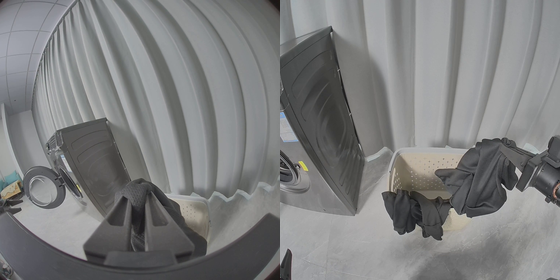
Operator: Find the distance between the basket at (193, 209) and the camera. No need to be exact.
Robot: 15 inches
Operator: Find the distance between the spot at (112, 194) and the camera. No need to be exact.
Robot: 25 inches
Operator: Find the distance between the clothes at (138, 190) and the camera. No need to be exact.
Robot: 3 inches
